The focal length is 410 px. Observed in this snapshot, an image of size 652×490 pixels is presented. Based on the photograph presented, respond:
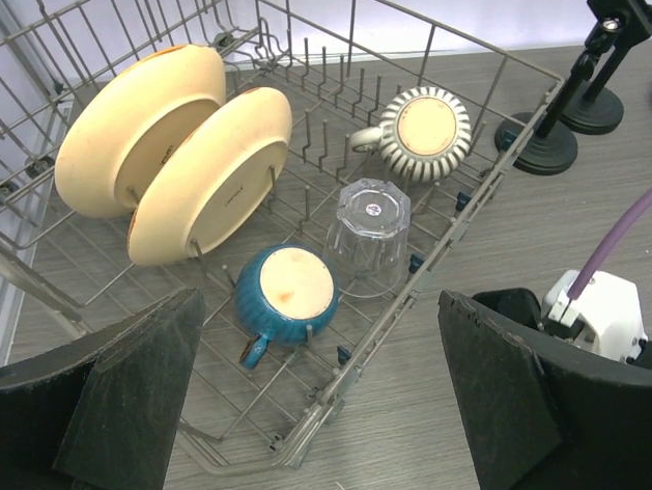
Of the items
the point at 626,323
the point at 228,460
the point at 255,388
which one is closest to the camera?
the point at 626,323

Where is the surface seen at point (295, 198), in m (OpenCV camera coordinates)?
(-0.037, -0.057, 0.507)

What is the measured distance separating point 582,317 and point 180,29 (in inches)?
24.64

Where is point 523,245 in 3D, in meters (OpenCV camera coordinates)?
(0.238, 0.001, 0.484)

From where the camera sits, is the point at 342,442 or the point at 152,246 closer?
the point at 152,246

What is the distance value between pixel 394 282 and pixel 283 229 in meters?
0.153

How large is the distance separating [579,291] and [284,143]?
0.260m

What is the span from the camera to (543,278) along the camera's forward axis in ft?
1.514

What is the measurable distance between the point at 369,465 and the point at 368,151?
32.4 centimetres

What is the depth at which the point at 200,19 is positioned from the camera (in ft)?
1.950

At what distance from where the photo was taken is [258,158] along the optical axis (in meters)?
0.342

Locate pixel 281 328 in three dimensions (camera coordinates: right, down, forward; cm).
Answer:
(-3.4, 6.4, 31.1)

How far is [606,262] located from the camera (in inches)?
18.68

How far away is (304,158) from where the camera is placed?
0.528 metres

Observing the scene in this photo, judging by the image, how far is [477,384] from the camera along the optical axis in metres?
0.112

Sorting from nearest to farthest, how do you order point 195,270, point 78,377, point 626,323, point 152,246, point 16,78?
1. point 78,377
2. point 626,323
3. point 152,246
4. point 195,270
5. point 16,78

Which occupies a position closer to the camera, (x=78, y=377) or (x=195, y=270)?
(x=78, y=377)

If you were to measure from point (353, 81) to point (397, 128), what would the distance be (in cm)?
26.2

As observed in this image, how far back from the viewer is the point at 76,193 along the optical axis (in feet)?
1.110

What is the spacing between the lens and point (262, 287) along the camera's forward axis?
0.312m

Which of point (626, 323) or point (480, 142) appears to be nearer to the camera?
point (626, 323)

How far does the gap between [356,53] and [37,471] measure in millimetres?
712

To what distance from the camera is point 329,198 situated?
500 millimetres
